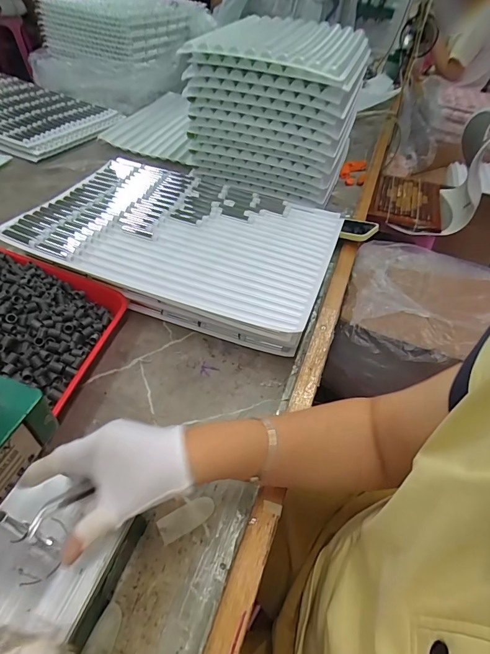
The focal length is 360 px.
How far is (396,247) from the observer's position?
1.079m

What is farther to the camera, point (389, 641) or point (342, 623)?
point (342, 623)

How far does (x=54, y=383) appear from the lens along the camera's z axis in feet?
1.466

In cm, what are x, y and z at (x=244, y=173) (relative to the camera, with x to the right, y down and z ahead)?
(-0.2, -33.8, 79.6)

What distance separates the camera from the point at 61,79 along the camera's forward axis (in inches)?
45.12

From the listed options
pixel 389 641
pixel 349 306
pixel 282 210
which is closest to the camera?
pixel 389 641

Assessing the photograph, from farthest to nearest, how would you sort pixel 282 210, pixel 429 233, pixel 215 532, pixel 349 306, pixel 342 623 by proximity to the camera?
pixel 429 233
pixel 349 306
pixel 282 210
pixel 215 532
pixel 342 623

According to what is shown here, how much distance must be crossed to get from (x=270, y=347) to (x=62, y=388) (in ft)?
0.925

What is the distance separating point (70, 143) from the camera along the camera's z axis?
953 mm

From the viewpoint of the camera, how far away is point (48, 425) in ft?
0.646

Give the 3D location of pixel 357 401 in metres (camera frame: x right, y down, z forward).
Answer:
(0.119, 0.079, 0.381)

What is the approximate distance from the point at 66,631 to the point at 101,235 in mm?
496

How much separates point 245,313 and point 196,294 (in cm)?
7.6

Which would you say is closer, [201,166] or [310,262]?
[310,262]

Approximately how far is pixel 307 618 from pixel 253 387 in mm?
258

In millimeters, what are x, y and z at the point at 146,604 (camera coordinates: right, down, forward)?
(-91, 255, 332)

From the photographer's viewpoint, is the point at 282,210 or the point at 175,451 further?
the point at 282,210

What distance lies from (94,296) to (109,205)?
18.4 cm

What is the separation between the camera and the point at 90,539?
0.273 metres

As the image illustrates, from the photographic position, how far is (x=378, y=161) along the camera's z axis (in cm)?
107.5

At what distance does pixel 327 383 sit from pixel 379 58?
1.533m

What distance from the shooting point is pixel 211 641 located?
0.304 meters

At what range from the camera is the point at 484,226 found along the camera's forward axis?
1493 mm
